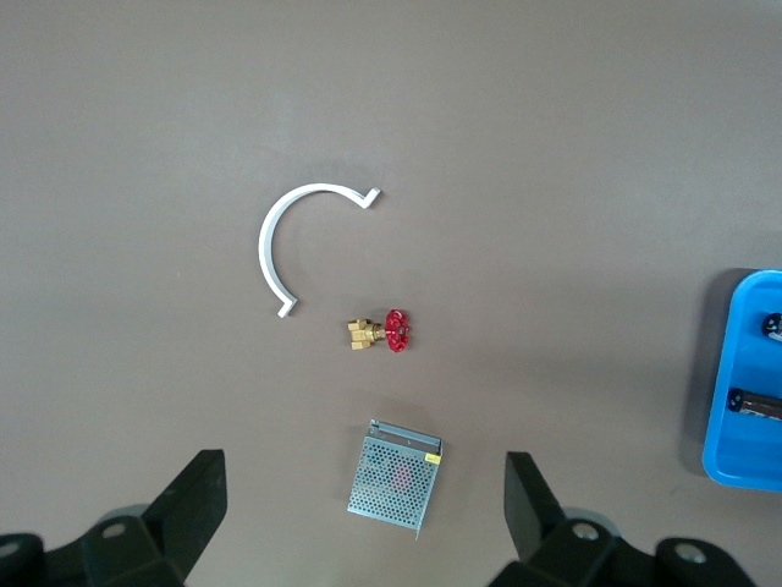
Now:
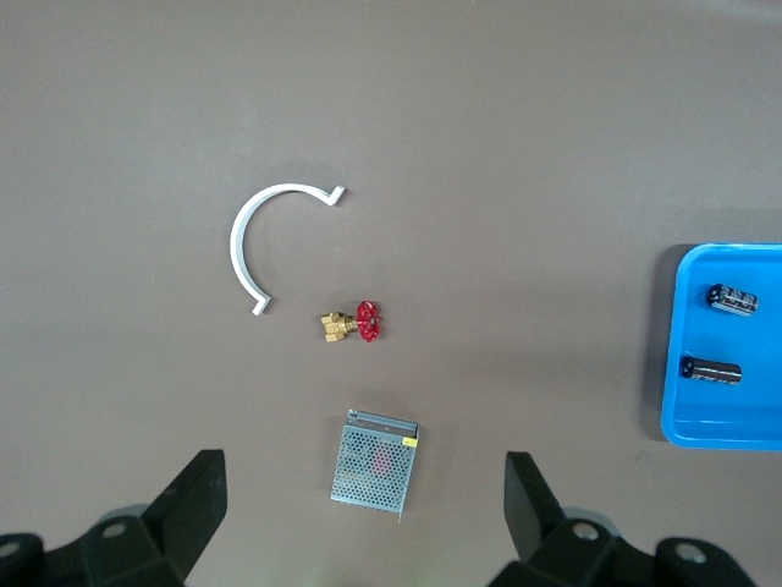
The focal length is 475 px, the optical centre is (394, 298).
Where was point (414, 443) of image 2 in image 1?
[437, 460]
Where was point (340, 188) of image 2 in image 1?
[375, 191]
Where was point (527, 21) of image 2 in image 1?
[584, 21]
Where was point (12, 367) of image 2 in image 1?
[36, 354]
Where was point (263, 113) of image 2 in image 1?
[299, 108]
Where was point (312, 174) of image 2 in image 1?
[346, 174]
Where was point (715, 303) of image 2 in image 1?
[772, 334]
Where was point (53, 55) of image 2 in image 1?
[91, 41]
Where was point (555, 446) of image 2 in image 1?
[585, 473]
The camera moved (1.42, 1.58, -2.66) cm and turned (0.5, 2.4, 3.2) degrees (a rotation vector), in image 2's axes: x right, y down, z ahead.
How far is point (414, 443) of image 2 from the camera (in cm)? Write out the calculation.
In image 1: (437, 460)
Lens distortion: small
Without the rotation = (437, 460) rotated by (-0.5, -2.4, -3.2) degrees = (426, 462)
Parallax in y = 462 − 443 = 19 px
Pixels from centre = 462 − 298 = 164 px
Depth = (focal length × move down − pixels from centre × move ahead) / parallax = (475 × 1.58 − 164 × (-2.66)) / 19 = (750.5 − (-436.24)) / 19 = 1186.74 / 19 = 62.5 cm
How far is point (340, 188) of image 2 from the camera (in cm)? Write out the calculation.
In image 1: (375, 191)
Lens distortion: small
Without the rotation = (375, 191) rotated by (-0.5, -2.4, -3.2) degrees = (349, 197)
Parallax in x = 349 − 340 = 9 px, too small to triangulate
Depth by eye ≈ 58.8 cm
